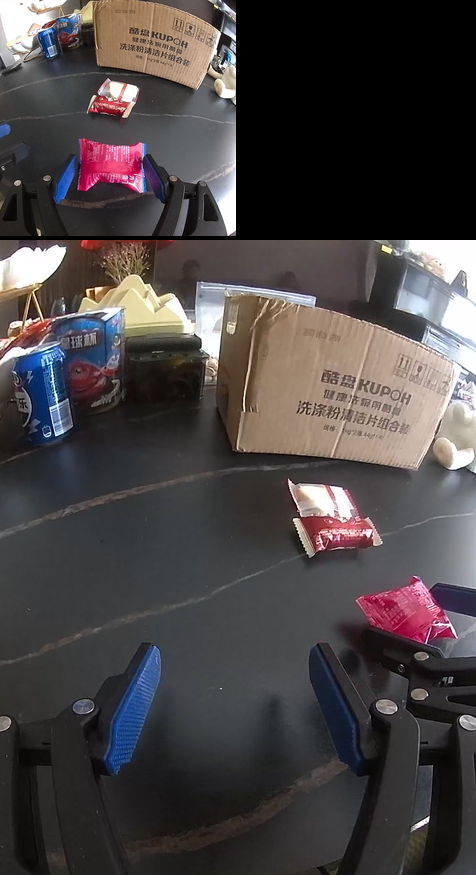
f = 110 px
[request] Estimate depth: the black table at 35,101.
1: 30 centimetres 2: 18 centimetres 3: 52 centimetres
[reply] 2
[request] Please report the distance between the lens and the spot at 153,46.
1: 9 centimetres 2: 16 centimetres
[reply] 2
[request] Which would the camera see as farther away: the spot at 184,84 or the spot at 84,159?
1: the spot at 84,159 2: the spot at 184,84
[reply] 2
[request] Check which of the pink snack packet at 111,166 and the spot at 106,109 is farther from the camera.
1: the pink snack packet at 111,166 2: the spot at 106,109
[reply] 2
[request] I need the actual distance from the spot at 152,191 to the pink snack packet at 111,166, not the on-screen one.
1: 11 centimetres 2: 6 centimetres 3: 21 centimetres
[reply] 2
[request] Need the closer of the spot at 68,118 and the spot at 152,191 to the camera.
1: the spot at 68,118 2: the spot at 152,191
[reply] 2
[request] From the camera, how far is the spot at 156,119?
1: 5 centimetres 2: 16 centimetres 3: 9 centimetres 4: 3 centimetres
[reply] 2
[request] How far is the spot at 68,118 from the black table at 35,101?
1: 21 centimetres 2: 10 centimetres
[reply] 2
